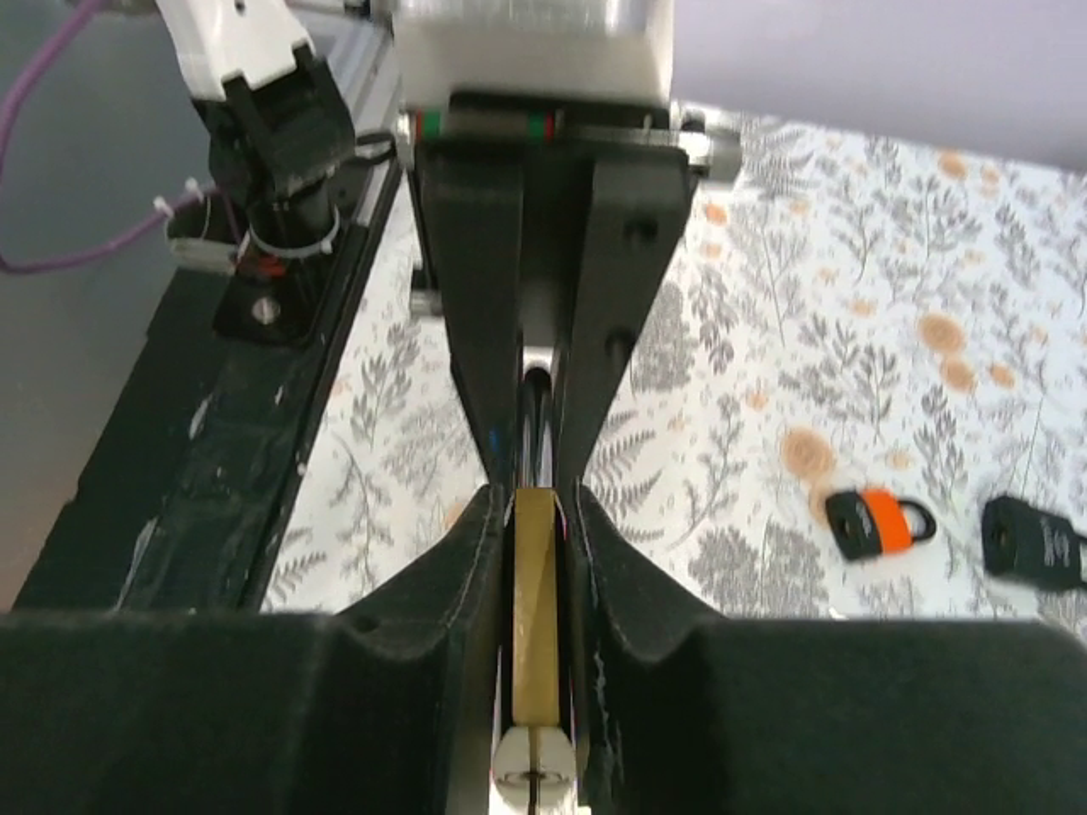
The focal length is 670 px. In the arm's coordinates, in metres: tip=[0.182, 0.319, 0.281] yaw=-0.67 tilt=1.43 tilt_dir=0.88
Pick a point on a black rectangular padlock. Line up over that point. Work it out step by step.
Black rectangular padlock: pixel (1031, 544)
Going straight down, the gripper lands at: (484, 694)
Error right in the picture ~ 0.345 m
Error up in the picture ~ 0.091 m
Picture right, in the arm's axes = (cos(yaw), sin(yaw)) = (cos(-0.67), sin(-0.67)) = (0.784, -0.621)
Picture up, in the arm's axes = (-sin(yaw), cos(yaw)) = (0.621, 0.784)
Move = error right * picture right + error up * picture up = 0.345 * (0.784, -0.621) + 0.091 * (0.621, 0.784) = (0.327, -0.143) m
Goal = tip + move = (0.182, 0.319) + (0.327, -0.143) = (0.509, 0.176) m
Length of the move = sqrt(0.327**2 + (-0.143)**2) = 0.357 m
Lined up before the move (within 0.02 m)? 0.357 >= 0.02, so no
